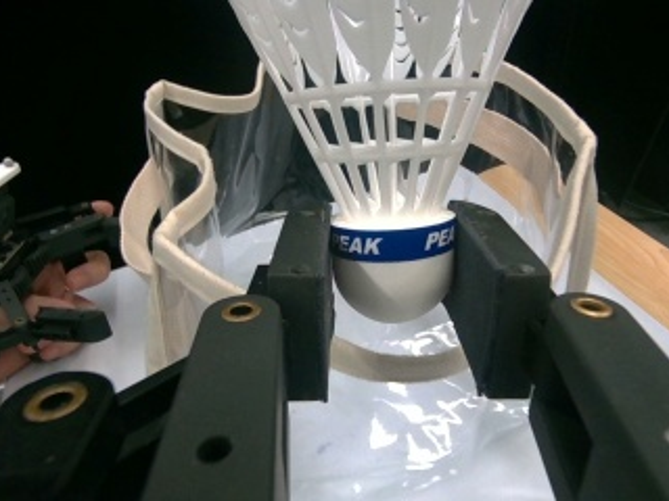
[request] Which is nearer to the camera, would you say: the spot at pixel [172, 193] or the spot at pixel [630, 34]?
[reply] spot at pixel [172, 193]
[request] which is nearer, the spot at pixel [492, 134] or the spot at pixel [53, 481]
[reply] spot at pixel [53, 481]
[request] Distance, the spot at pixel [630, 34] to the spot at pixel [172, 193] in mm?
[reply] 1297
